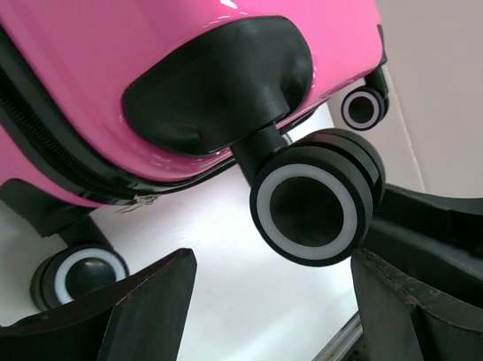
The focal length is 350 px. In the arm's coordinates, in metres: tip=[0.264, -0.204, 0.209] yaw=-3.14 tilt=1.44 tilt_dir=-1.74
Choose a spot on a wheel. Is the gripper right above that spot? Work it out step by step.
Wheel: at (310, 207)
Spot straight below the gripper: (63, 311)
Gap right in the image ≈ 0.003 m
Gap up in the image ≈ 0.018 m
Image right, in the arm's axes = (cos(yaw), sin(yaw)) = (cos(-3.14), sin(-3.14)) = (-1.000, -0.002)
Image up, in the arm's axes = (-sin(yaw), cos(yaw)) = (0.002, -1.000)
Move = gap right · image right + gap up · image up = 0.003 · (-1.000, -0.002) + 0.018 · (0.002, -1.000) = (-0.003, -0.018) m
Goal = tip + move = (0.264, -0.204) + (-0.003, -0.018) = (0.261, -0.222) m
Distance to move = √((-0.003)² + (-0.018)²) = 0.018 m
Lined up (within 0.02 m)? 0.018 < 0.02, so yes
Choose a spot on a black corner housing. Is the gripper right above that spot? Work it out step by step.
Black corner housing: at (217, 84)
Spot straight below the gripper: (63, 311)
Gap right in the image ≈ -0.043 m (measured in the arm's xy plane; from this camera angle, the point appears right of the landing spot)
Gap up in the image ≈ 0.061 m
Image right, in the arm's axes = (cos(yaw), sin(yaw)) = (cos(-3.14), sin(-3.14)) = (-1.000, -0.002)
Image up, in the arm's axes = (-sin(yaw), cos(yaw)) = (0.002, -1.000)
Move = gap right · image right + gap up · image up = -0.043 · (-1.000, -0.002) + 0.061 · (0.002, -1.000) = (0.043, -0.061) m
Goal = tip + move = (0.264, -0.204) + (0.043, -0.061) = (0.307, -0.265) m
Distance to move = √(0.043² + (-0.061)²) = 0.075 m
Lined up (within 0.02 m)? 0.075 ≥ 0.02, so no
